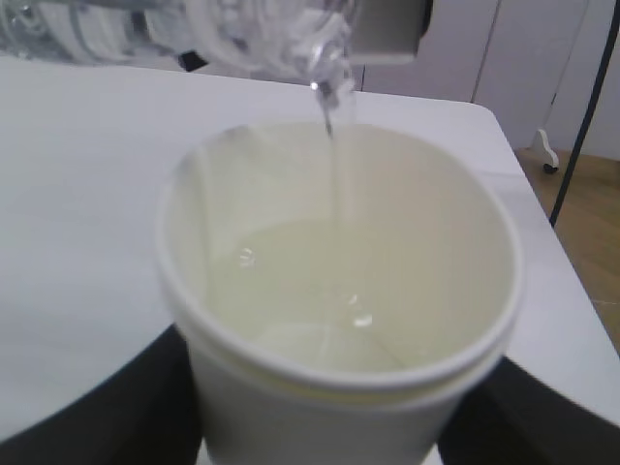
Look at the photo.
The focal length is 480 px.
### what depth is the point at column 505, row 153 at
44.8 centimeters

### Based on this photo, what's the distance between the point at column 561, row 336 and the point at column 301, row 438?
22.4 centimeters

### i need the depth for the point at column 561, row 336
25.5 centimeters

